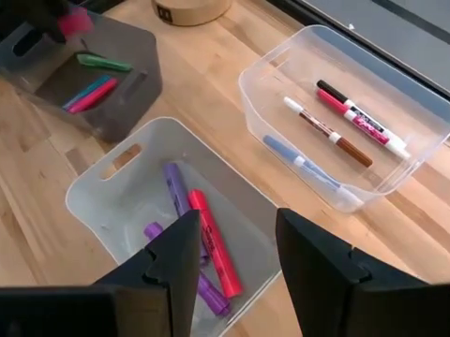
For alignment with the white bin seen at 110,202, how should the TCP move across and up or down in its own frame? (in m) 0.130m left, then 0.105m down
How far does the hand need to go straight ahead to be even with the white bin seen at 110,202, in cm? Approx. 22.0cm
